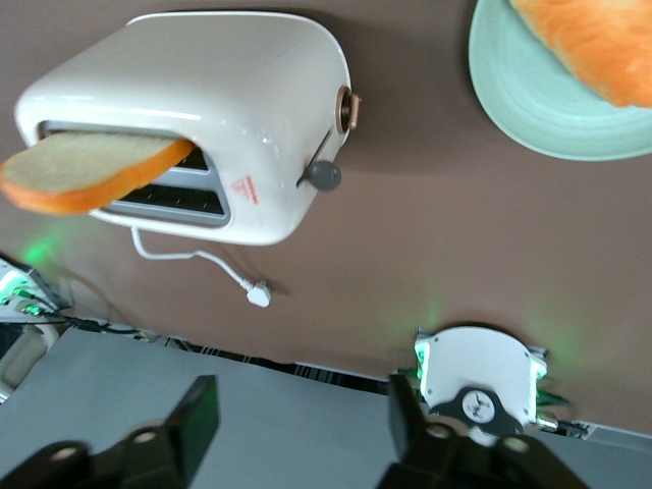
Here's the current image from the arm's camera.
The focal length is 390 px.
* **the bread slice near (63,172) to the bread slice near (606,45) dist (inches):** 13.8
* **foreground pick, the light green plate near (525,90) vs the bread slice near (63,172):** bread slice
